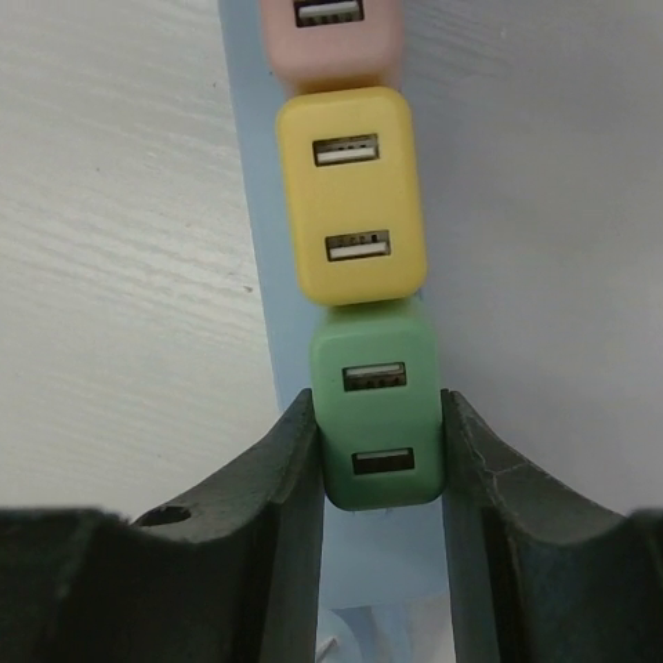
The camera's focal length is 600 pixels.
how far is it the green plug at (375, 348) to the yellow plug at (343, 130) Approximately 42 mm
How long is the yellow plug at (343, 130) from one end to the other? Approximately 39 mm
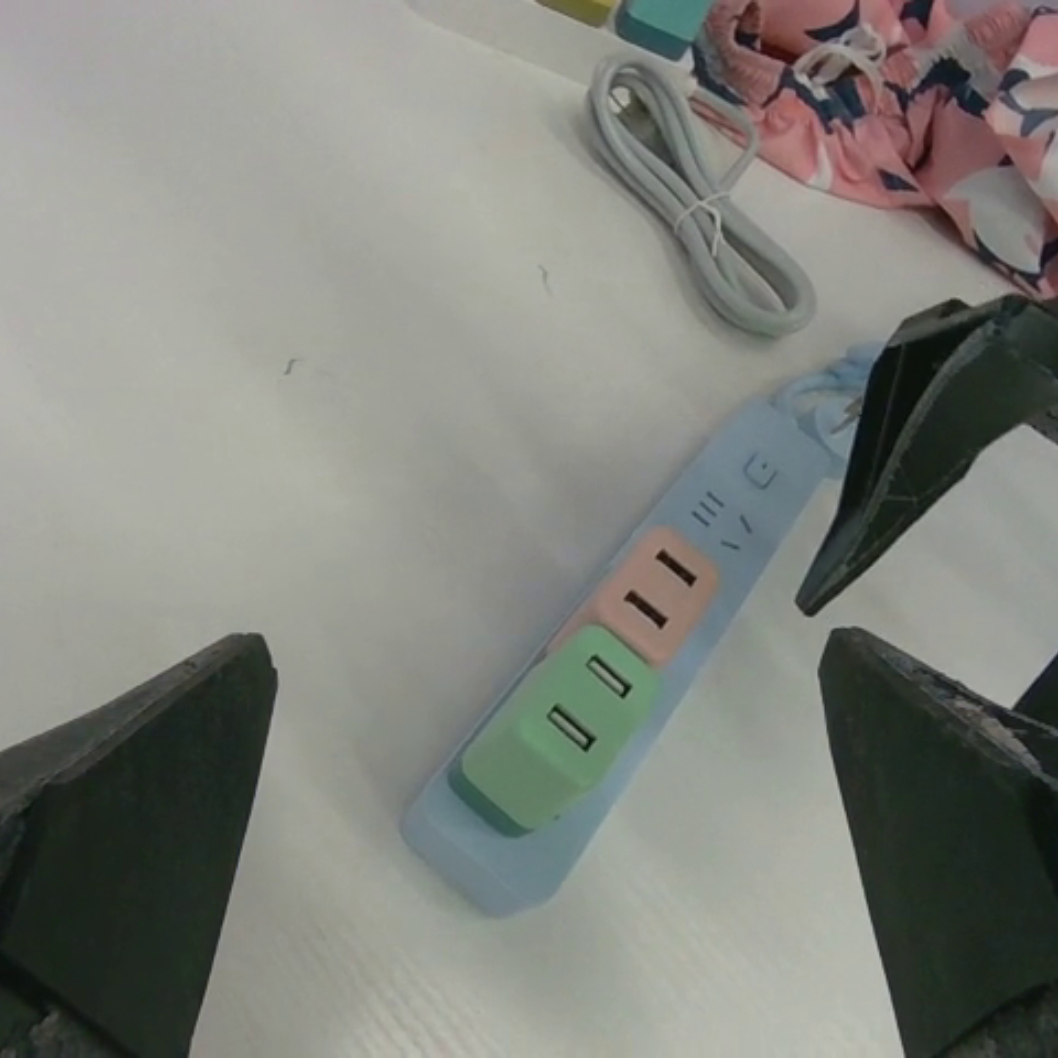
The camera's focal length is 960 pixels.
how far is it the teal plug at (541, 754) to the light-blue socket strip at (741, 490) Approximately 170 mm
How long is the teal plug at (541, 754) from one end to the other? Approximately 56 mm
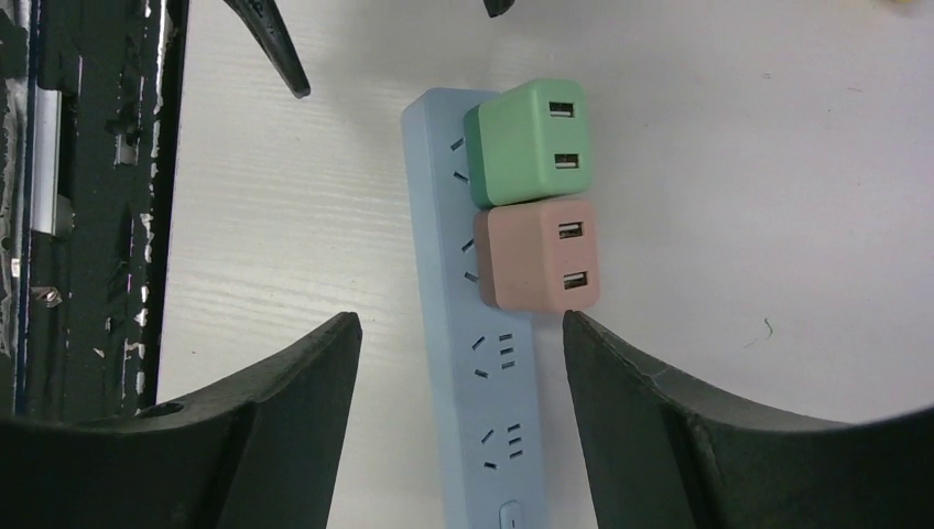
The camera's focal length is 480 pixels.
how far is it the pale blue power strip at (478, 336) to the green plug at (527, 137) Approximately 83 mm
